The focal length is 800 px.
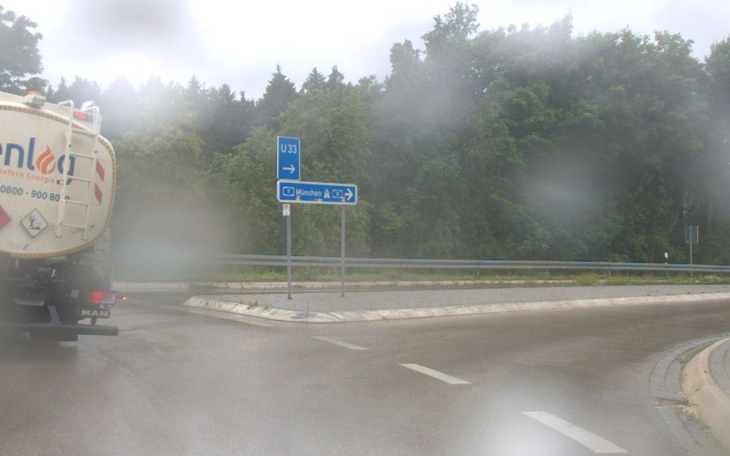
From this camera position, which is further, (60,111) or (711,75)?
(711,75)

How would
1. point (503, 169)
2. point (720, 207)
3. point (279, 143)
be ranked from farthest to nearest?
point (720, 207), point (503, 169), point (279, 143)

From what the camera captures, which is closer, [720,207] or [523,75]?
[523,75]

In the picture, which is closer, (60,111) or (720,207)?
(60,111)

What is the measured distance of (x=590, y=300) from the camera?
67.8ft

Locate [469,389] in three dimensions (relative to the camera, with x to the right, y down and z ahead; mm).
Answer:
(1088, 1600, 8305)

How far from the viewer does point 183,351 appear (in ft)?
33.6

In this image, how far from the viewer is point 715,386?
818 cm

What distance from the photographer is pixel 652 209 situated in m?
42.4

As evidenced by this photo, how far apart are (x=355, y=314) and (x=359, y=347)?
29.4 inches

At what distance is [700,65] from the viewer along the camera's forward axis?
42458 mm

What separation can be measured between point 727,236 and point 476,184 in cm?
1760

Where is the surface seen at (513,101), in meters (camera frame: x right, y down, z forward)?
(7.08, -5.73, 38.17)

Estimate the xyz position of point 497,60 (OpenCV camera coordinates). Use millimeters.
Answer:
(6586, -7938, 39708)

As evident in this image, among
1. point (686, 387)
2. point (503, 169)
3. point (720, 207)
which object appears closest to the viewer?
point (686, 387)

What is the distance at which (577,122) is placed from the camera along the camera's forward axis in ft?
127

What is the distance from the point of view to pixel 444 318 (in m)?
16.2

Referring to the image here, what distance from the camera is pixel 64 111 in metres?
9.50

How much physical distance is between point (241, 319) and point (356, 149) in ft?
14.8

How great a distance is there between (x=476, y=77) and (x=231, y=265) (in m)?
26.4

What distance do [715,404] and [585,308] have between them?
12.2 m

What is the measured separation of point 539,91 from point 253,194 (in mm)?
24763

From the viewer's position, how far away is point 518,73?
129 ft
